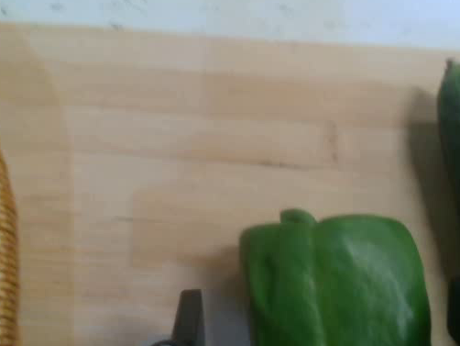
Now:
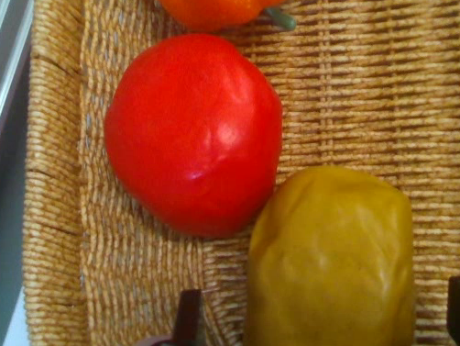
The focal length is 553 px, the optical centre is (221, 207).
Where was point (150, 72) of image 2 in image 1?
out of view
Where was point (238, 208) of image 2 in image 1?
out of view
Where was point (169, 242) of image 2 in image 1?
out of view
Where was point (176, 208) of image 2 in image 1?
out of view
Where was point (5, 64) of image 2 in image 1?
out of view
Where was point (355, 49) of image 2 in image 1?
out of view
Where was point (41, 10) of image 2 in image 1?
out of view
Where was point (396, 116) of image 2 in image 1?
out of view
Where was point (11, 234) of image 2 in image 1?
out of view
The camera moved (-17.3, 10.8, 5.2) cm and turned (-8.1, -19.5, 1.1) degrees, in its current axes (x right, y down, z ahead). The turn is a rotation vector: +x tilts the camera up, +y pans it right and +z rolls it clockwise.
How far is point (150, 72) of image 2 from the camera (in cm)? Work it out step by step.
Same point in image 1: out of view, so can't triangulate
Depth ≈ 20.8 cm
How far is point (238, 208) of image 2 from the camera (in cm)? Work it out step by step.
Same point in image 1: out of view, so can't triangulate
Depth ≈ 21.0 cm
